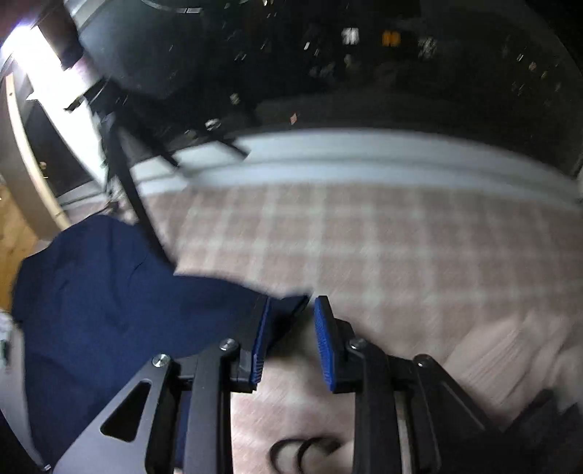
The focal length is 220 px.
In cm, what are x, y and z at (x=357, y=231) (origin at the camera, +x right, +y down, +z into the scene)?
(5.4, -0.9, 18.5)

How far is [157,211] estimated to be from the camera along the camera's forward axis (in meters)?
0.259

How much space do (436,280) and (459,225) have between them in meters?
0.064

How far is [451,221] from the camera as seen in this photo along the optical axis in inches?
6.69

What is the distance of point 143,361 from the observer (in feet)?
0.482

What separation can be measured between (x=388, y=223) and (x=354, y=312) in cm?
8.3

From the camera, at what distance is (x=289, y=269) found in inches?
7.04

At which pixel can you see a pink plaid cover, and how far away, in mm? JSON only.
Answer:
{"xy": [364, 255], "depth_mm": 172}

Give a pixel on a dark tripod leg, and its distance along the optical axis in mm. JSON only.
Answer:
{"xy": [135, 197], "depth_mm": 156}

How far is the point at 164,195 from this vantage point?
0.897 ft

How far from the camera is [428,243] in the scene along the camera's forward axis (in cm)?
16.4

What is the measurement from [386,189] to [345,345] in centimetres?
16.9

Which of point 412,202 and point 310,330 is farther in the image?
point 412,202

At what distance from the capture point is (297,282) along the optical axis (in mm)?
171

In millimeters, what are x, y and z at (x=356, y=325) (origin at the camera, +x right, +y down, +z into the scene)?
(43, 57, 145)

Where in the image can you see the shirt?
[109,302]

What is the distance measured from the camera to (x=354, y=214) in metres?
0.195

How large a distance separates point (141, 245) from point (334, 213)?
21.1 centimetres

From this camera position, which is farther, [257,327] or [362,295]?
[362,295]

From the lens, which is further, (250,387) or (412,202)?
(412,202)
